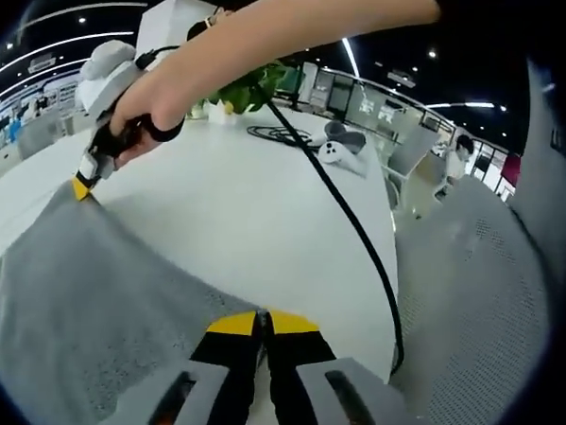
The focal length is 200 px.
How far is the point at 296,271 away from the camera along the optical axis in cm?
19.5

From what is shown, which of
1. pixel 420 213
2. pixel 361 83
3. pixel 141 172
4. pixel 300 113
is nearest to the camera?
pixel 141 172

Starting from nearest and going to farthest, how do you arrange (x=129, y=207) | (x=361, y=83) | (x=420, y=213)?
(x=129, y=207) → (x=420, y=213) → (x=361, y=83)

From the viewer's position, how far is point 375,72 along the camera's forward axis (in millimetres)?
4280

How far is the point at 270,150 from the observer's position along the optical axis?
19.21 inches

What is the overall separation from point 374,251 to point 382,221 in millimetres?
96

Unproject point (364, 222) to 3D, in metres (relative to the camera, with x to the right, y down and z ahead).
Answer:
(0.130, 0.016, 0.302)

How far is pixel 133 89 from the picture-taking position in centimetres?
10.9

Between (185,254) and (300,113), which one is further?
(300,113)

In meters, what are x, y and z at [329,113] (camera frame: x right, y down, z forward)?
(1.398, -2.934, 5.310)

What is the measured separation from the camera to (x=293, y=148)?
545 mm

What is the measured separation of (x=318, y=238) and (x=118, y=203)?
0.28m

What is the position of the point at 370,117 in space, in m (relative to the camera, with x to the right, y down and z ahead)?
(2.539, -2.707, 4.882)

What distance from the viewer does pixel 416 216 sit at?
7.462ft

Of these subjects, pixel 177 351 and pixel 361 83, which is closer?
pixel 177 351

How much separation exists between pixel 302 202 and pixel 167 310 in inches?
9.47

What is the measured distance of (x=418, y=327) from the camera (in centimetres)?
15.1

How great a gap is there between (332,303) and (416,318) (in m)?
0.11

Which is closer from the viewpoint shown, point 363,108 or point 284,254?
point 284,254

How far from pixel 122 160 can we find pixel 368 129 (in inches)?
238.66

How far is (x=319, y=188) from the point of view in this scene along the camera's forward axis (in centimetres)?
36.2

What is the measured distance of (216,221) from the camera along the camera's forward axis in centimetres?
22.9

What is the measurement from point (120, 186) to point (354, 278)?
357 mm
